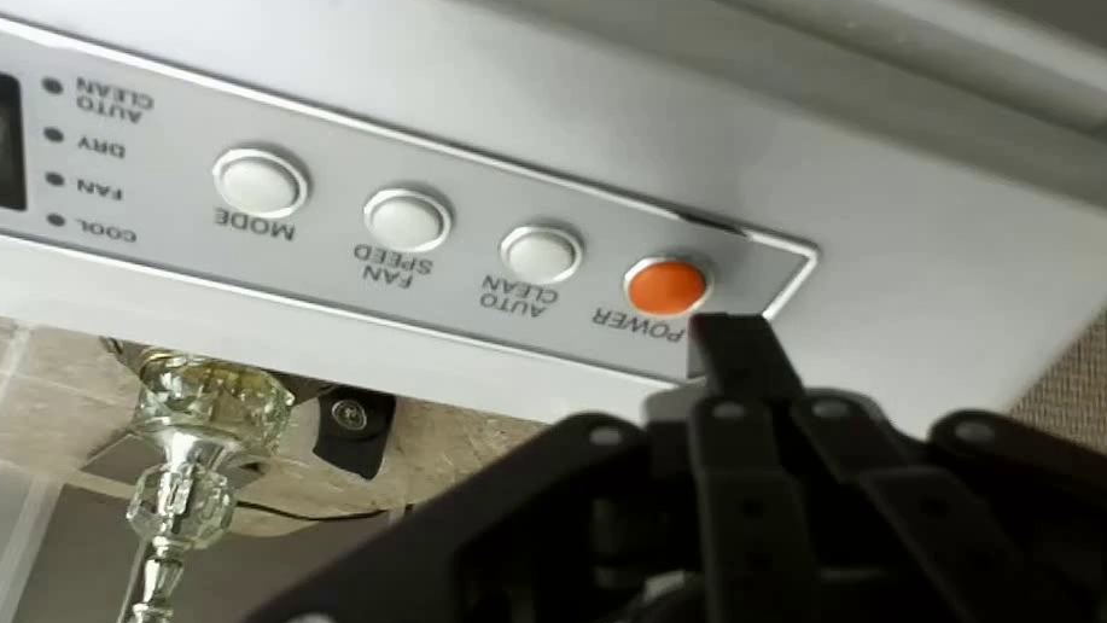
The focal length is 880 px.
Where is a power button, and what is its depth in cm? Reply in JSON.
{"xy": [668, 286], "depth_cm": 17.5}
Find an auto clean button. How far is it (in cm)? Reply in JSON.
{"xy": [540, 255], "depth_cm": 16.7}
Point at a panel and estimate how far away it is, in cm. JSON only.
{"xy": [327, 210], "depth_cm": 15.9}
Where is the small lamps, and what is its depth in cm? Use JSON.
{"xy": [56, 179], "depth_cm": 15.1}
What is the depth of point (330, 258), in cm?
16.7
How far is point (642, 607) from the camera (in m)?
0.09
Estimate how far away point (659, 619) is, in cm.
9.0
